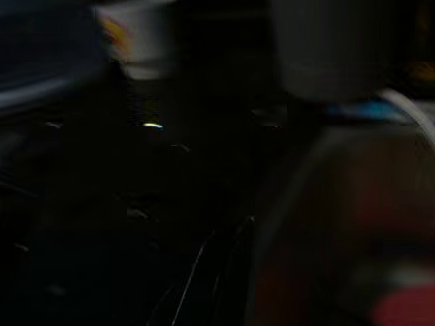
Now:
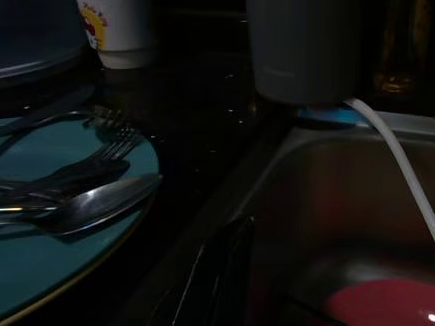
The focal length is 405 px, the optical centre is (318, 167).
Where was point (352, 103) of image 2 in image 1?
[387, 95]
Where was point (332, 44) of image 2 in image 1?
[361, 33]
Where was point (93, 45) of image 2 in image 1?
[116, 57]
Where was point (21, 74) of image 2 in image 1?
[51, 93]
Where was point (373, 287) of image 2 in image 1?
[422, 292]
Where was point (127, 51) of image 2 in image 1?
[151, 61]
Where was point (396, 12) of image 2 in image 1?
out of view
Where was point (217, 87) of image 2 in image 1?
[243, 90]
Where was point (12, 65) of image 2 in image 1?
[42, 85]
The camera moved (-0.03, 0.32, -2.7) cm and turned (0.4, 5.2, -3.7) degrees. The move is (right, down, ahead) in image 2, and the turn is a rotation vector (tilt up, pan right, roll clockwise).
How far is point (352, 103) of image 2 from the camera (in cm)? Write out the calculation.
In image 1: (387, 95)
Lens distortion: small
Without the rotation = (387, 95) rotated by (-0.4, -5.2, 3.7) degrees = (354, 102)
Disparity in x = 354 - 352 = 2 px, too small to triangulate
Estimated depth ≈ 40.9 cm
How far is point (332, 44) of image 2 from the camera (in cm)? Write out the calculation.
In image 1: (361, 33)
Lens distortion: small
Without the rotation = (361, 33) rotated by (-0.4, -5.2, 3.7) degrees = (332, 39)
Disparity in y = 39 - 44 = -5 px, too small to triangulate
Estimated depth ≈ 36.4 cm
